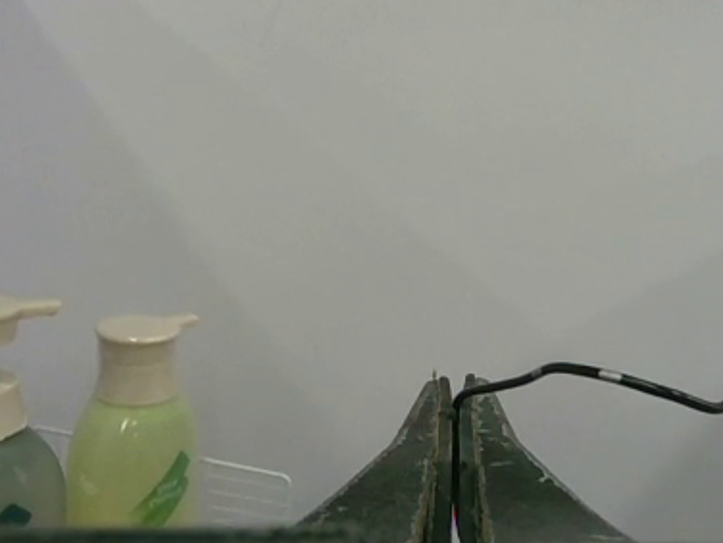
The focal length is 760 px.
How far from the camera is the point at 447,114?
2.470 feet

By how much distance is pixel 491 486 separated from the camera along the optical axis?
0.090m

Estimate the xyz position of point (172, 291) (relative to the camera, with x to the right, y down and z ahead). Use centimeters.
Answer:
(-18.0, 2.0, 76.1)

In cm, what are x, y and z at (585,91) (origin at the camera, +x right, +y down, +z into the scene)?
(23.2, -18.7, 76.4)

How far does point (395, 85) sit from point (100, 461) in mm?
447

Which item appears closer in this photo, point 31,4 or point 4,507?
point 4,507

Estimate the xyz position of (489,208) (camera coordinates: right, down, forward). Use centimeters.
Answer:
(13.4, -6.5, 78.2)

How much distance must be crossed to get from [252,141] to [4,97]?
0.209 metres

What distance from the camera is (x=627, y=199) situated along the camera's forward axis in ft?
2.624

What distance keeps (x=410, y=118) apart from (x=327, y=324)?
225 millimetres

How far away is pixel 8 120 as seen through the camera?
0.707m

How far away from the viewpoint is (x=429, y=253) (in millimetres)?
786

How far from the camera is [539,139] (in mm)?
770

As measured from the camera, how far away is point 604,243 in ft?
2.654

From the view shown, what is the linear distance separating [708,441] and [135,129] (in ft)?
2.438

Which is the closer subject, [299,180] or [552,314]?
[299,180]

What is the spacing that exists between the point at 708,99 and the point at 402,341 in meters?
0.425

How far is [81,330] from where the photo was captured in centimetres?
75.8

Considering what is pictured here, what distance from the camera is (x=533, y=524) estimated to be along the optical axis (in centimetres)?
7.6

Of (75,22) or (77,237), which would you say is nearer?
(75,22)

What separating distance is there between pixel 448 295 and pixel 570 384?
186 millimetres

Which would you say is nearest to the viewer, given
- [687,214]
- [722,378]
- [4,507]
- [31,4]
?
[4,507]

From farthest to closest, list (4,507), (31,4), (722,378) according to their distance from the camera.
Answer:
(722,378), (31,4), (4,507)
